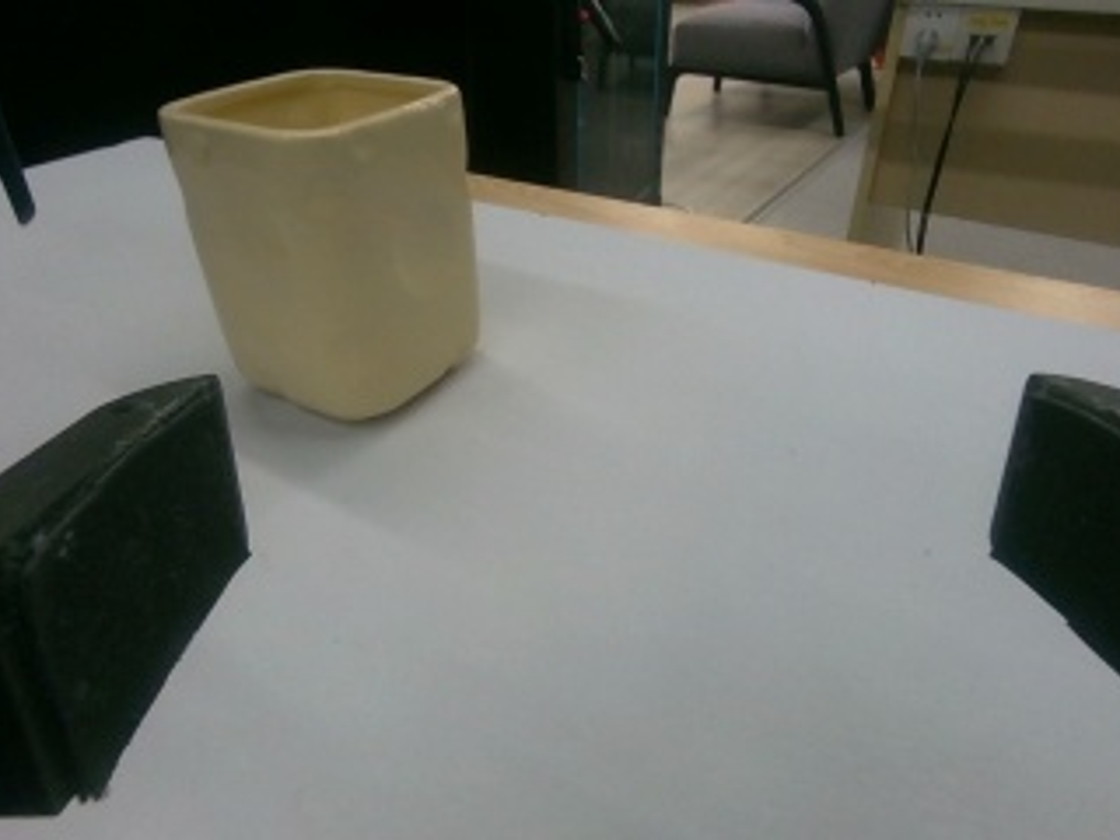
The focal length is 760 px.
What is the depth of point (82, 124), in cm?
86.2
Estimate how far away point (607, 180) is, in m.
1.93
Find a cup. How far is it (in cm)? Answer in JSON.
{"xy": [320, 152], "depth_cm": 22.9}
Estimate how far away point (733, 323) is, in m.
0.36
